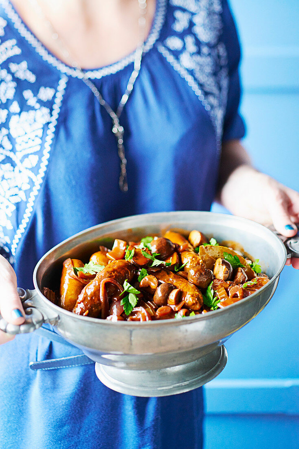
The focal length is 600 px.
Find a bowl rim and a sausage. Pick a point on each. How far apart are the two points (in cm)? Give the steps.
Bowl rim: pixel (168, 320), depth ~ 59.9 cm
Sausage: pixel (93, 287), depth ~ 69.6 cm
Difference across the image ~ 8.7 cm
Depth difference = 69.6 - 59.9 = 9.7 cm
Total distance = sqrt(difference across the image**2 + depth difference**2) = sqrt(8.7**2 + 9.7**2) = 13.0 cm
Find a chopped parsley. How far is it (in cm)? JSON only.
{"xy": [129, 297], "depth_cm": 70.0}
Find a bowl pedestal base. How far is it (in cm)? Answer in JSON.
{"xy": [163, 376], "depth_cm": 69.9}
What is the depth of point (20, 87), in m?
0.886
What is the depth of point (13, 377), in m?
0.842
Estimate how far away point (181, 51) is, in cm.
98.2
